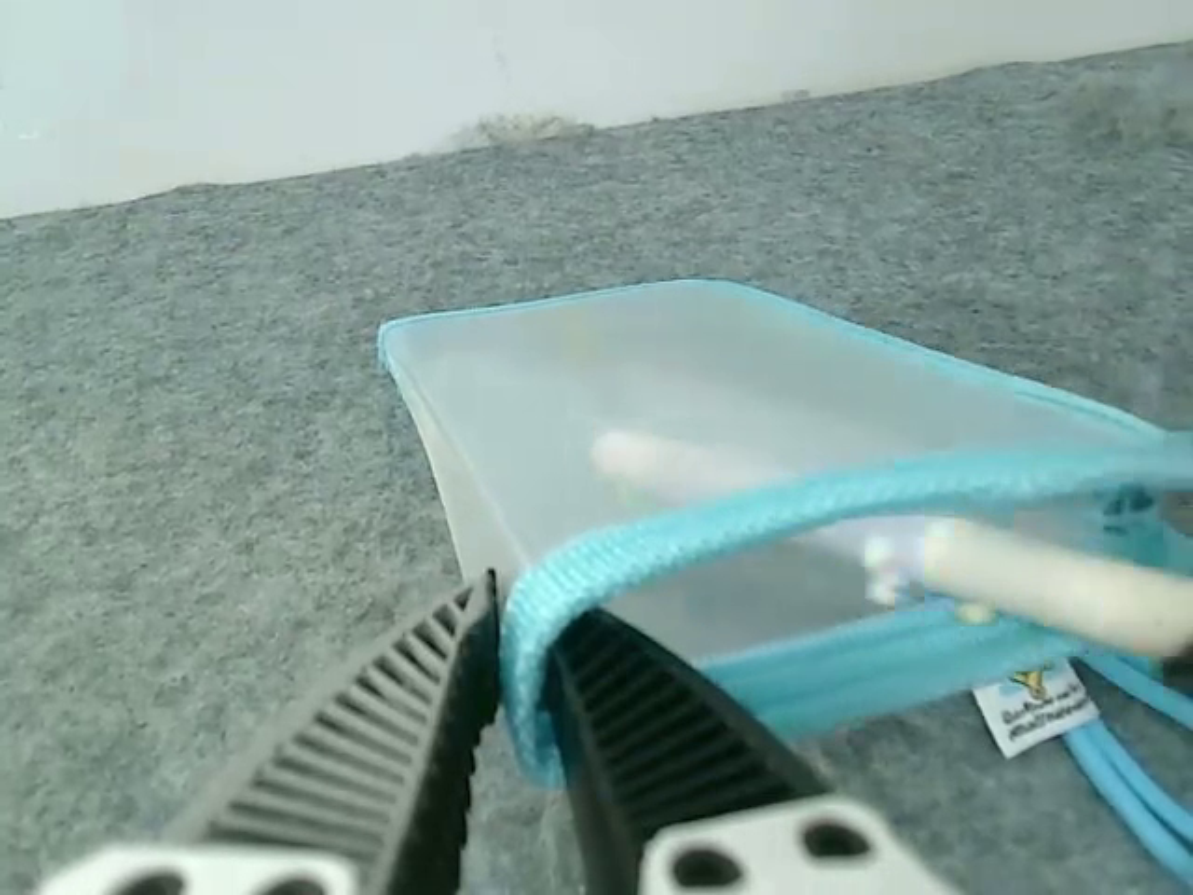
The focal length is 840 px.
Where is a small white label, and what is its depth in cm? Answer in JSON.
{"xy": [1033, 703], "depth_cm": 20.3}
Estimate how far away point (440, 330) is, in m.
0.302
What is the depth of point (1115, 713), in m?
0.205
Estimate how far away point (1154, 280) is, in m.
0.318
